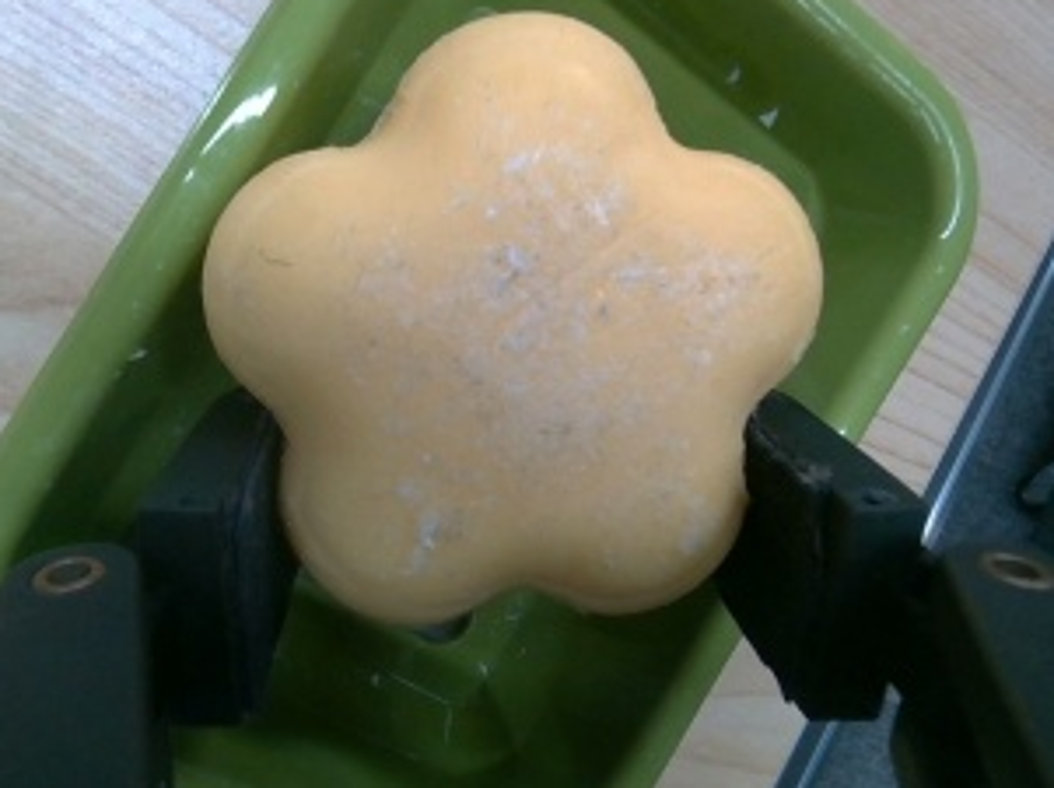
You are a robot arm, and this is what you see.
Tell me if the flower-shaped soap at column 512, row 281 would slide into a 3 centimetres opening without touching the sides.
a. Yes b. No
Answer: b
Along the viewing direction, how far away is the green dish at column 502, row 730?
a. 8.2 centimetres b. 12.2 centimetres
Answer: b
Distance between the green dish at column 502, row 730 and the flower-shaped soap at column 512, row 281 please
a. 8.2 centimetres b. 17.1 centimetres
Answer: a
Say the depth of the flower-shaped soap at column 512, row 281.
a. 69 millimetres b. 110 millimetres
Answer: a
